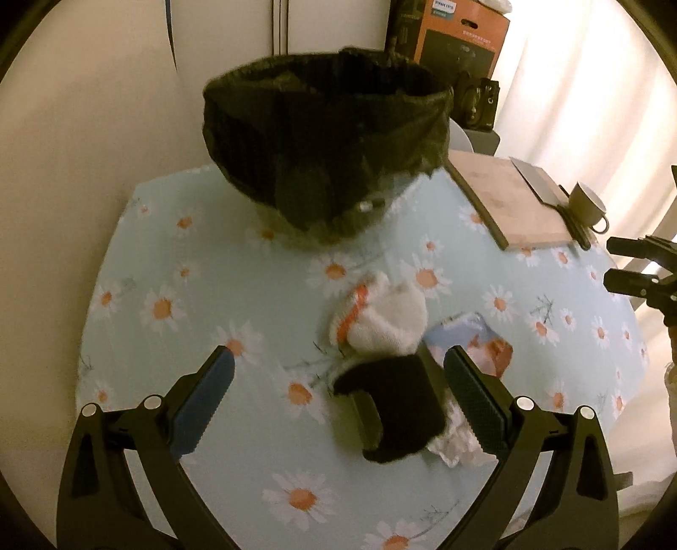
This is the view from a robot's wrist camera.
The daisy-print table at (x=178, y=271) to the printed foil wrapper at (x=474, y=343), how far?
0.330 m
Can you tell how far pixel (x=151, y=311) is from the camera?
0.239 m
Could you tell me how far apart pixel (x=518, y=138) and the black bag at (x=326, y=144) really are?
1.124 m
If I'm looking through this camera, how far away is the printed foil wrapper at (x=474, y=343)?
0.213 m
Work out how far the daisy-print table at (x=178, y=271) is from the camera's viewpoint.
0.271 m
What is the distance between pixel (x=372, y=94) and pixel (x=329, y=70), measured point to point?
0.070 m
